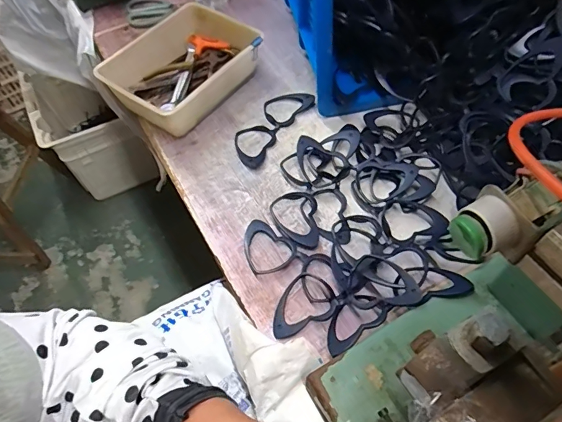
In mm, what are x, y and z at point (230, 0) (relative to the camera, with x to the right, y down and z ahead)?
(-92, -384, 795)

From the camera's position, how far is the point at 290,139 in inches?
23.53

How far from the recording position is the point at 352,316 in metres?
0.455

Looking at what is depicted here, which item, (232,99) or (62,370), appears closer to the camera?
(62,370)

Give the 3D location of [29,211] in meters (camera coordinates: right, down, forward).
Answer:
(-0.812, 0.003, 1.404)

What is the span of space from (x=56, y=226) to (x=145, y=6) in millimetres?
915

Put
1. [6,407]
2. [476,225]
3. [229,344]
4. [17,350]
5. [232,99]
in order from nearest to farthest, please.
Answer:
[476,225], [6,407], [17,350], [229,344], [232,99]

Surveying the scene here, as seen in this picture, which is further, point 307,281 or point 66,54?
point 66,54

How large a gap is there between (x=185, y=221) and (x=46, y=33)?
2.113 ft

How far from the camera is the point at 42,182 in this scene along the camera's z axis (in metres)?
1.409

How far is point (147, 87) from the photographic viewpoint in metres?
0.649

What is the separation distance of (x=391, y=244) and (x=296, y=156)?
17.1 cm

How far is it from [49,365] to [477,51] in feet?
1.829

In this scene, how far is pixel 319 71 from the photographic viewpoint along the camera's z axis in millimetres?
558

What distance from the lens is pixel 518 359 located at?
0.256m

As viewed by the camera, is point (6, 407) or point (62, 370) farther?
point (62, 370)

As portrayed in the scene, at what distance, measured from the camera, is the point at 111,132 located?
123.4cm

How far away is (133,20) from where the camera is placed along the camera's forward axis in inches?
30.56

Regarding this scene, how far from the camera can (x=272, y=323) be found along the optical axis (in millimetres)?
456

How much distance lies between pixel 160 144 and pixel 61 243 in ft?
3.123

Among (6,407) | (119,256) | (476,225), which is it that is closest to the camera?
(476,225)

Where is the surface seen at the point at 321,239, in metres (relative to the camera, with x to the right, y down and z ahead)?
(0.047, 0.033, 0.507)

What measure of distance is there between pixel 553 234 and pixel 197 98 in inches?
19.06
